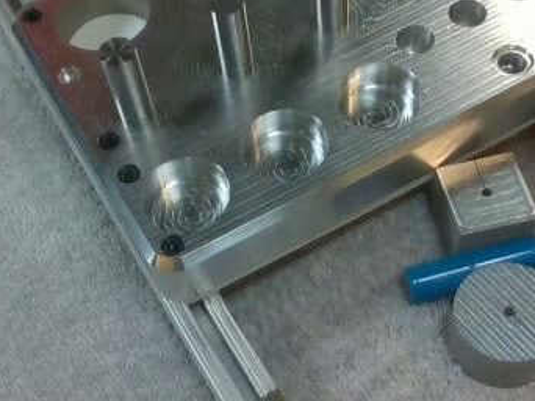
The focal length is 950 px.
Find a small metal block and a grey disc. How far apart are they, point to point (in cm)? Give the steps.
Small metal block: pixel (484, 205), depth ~ 45.1 cm
Grey disc: pixel (507, 315), depth ~ 42.2 cm
Offset across the image ~ 5.0 cm
Depth offset = 45.1 - 42.2 = 2.9 cm
Straight-line distance = sqrt(offset across the image**2 + depth offset**2) = sqrt(5.0**2 + 2.9**2) = 5.8 cm
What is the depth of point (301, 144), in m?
0.45
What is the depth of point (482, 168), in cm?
46.2
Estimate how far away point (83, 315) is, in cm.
46.9
